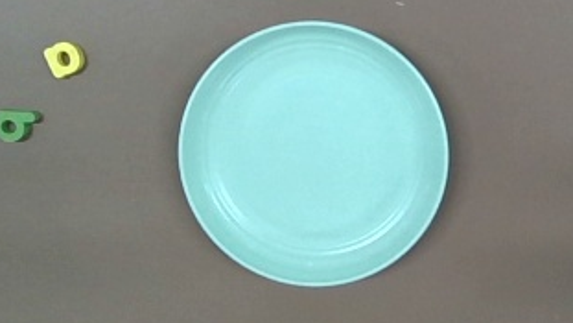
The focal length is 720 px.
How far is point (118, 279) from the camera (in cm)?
57.2
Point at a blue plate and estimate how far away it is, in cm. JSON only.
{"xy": [312, 131], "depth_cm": 54.0}
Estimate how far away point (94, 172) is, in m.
0.558
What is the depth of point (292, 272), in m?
0.544
